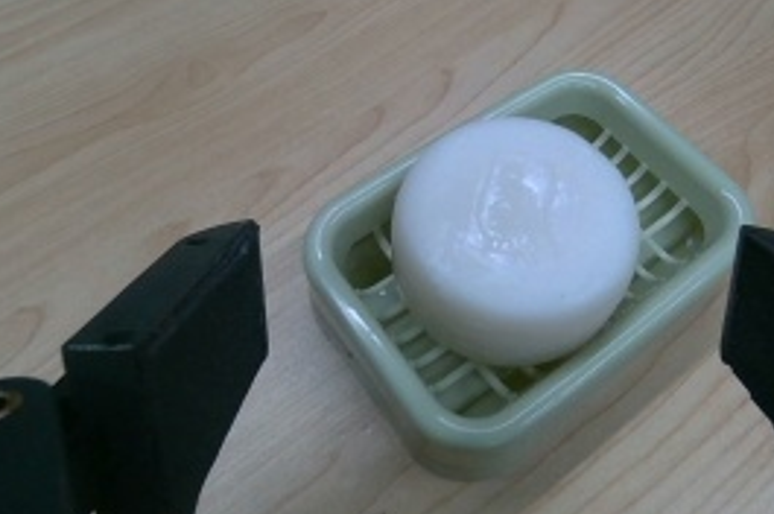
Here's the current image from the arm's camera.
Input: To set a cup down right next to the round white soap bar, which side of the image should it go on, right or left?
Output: Right.
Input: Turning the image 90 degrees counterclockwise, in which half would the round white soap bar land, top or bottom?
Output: Top.
